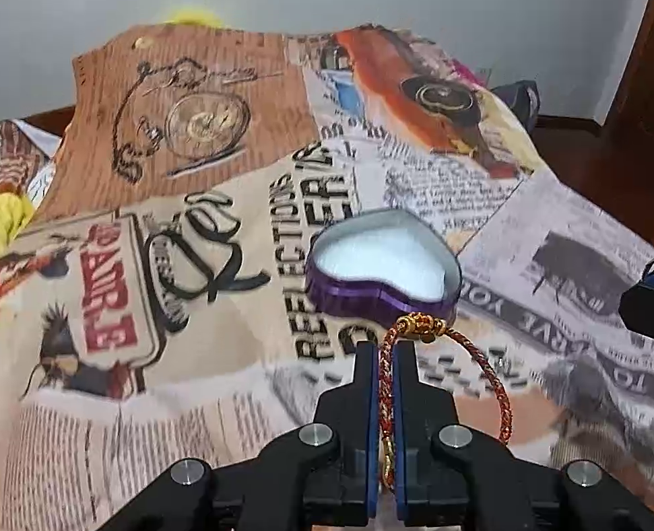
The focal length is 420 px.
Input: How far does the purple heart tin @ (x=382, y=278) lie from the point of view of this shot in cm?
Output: 25.3
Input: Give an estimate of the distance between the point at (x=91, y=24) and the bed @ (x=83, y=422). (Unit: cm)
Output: 146.1
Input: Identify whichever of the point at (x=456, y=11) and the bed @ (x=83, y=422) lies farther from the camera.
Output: point at (x=456, y=11)
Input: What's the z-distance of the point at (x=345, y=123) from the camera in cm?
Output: 54.7
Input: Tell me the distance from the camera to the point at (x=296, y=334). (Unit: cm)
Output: 25.0
